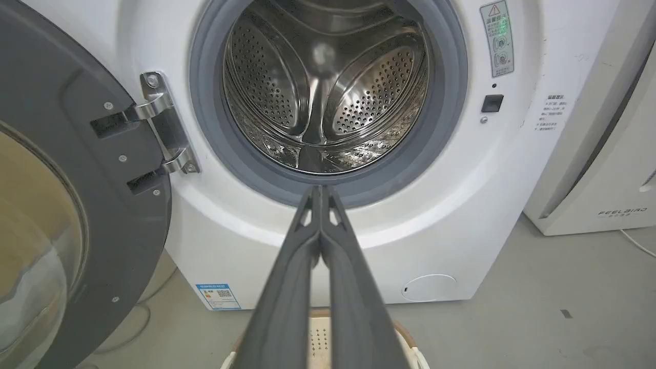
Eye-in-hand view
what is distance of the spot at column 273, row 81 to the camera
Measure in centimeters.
61.0 centimeters

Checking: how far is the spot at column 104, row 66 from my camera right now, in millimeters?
251 millimeters

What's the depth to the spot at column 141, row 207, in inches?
11.9 inches

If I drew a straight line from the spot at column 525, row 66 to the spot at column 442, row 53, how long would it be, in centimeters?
10.1 centimeters

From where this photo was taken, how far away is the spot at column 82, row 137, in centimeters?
24.0 centimeters

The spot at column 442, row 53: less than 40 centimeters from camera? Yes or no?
yes

